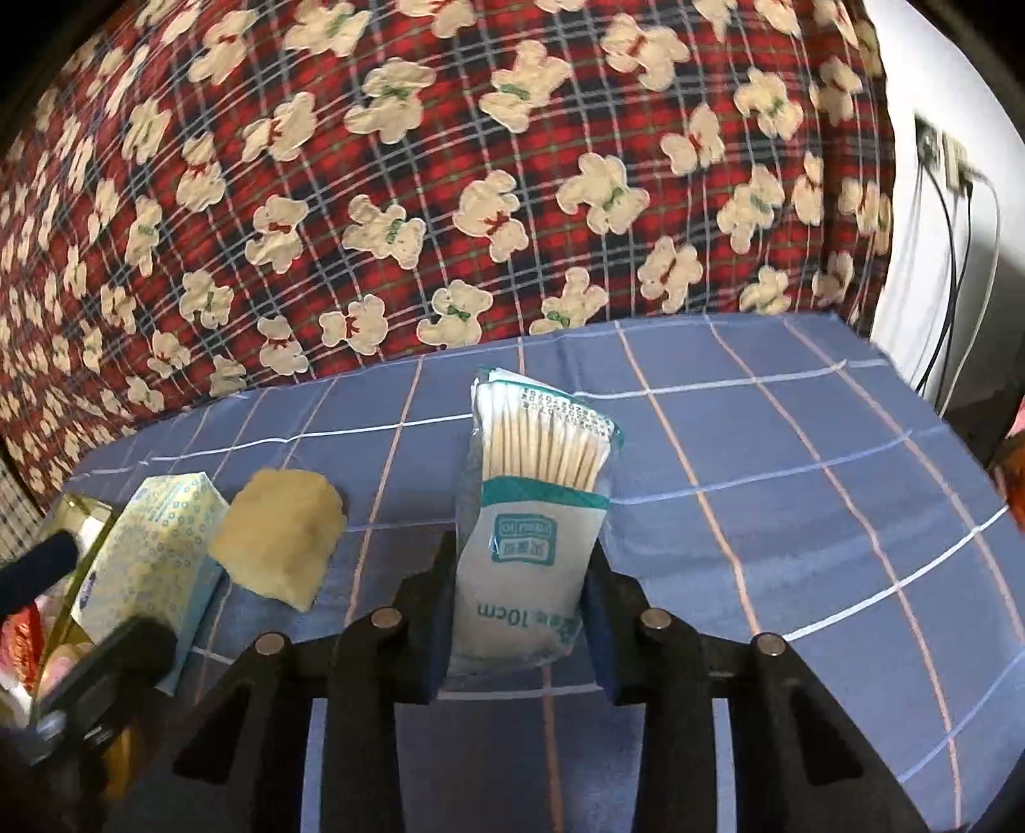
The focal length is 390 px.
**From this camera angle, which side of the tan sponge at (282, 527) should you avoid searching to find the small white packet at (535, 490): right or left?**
left

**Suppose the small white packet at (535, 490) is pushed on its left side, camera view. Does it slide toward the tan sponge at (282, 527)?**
no

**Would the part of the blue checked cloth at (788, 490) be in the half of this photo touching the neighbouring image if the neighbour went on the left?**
no

